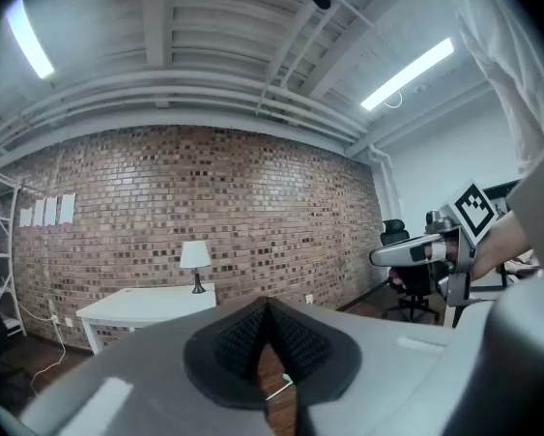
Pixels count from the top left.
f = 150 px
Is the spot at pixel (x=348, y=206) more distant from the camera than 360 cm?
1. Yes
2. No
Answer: 2. No
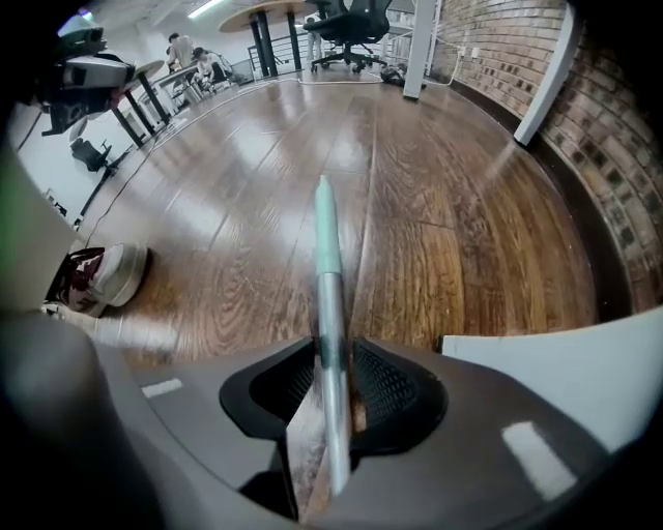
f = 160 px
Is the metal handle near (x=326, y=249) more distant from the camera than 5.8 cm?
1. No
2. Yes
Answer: 2. Yes
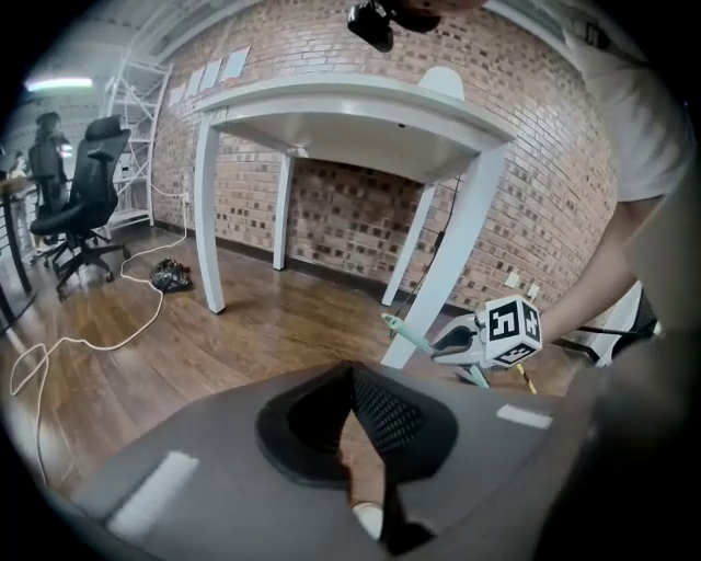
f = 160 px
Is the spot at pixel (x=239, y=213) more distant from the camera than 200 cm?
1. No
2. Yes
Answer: 1. No
